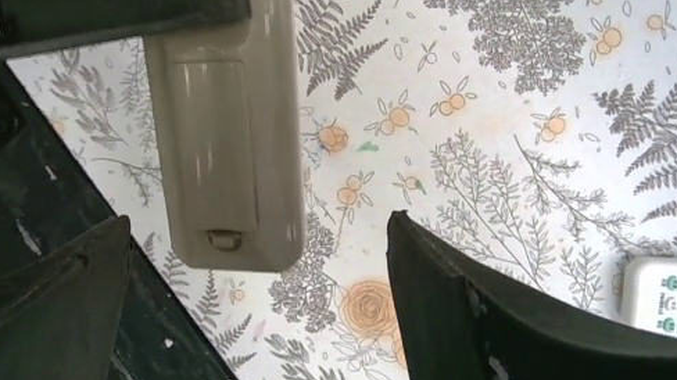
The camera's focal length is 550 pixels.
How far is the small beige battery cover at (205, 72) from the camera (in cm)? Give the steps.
Real size ≈ 4.7 cm
Edge pixels: (149, 78), (295, 63)
Apparent size = √((295 - 149)² + (78 - 63)²) = 147 px
Depth = focal length · real size / apparent size = 550 · 4.7 / 147 = 17.6 cm
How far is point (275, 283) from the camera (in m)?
0.372
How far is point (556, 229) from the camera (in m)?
0.338
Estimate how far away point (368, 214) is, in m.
0.357
